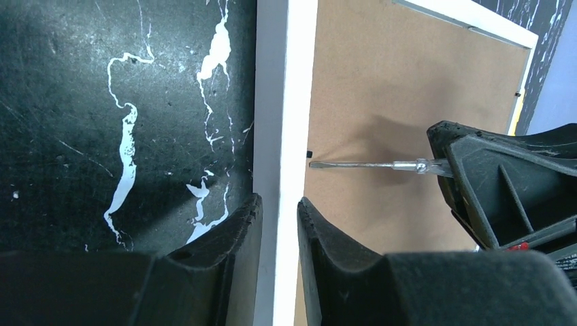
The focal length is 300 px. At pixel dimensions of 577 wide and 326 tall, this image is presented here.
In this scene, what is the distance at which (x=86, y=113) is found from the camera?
112 millimetres

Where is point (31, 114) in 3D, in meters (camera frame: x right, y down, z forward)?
(-0.089, -0.018, 0.102)

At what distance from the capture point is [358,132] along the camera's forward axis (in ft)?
0.662

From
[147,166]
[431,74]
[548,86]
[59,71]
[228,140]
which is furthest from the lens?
[548,86]

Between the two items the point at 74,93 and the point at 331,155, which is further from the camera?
the point at 331,155

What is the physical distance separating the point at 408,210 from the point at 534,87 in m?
0.481

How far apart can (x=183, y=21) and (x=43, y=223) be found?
0.327 feet

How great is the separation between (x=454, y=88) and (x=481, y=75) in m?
0.065

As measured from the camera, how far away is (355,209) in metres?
0.228

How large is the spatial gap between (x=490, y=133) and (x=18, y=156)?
23.8 cm

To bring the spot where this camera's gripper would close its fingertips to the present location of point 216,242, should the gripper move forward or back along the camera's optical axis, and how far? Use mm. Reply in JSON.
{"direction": "back", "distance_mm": 63}

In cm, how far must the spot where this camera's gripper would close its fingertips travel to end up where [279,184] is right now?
0.9

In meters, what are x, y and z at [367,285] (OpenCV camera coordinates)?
(0.012, 0.017, 0.041)

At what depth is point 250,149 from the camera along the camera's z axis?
167 mm

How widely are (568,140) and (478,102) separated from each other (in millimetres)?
152

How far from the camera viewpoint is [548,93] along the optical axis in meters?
0.636

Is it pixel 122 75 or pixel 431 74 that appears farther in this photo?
pixel 431 74

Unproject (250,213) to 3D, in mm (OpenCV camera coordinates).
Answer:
(-13, 19, 116)

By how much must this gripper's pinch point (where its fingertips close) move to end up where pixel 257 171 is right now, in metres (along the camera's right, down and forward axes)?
(-0.012, -0.015, 0.017)

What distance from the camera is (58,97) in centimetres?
10.6

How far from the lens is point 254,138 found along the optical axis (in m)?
0.166

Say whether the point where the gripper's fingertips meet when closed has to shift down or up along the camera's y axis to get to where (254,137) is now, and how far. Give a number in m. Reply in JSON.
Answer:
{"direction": "up", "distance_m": 0.033}

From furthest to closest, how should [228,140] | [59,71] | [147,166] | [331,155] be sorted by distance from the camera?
[331,155]
[228,140]
[147,166]
[59,71]

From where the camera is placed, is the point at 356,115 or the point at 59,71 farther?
the point at 356,115

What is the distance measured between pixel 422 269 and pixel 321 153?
15.3 cm

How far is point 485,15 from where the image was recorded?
27.2cm

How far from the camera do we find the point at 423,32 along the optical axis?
0.219m
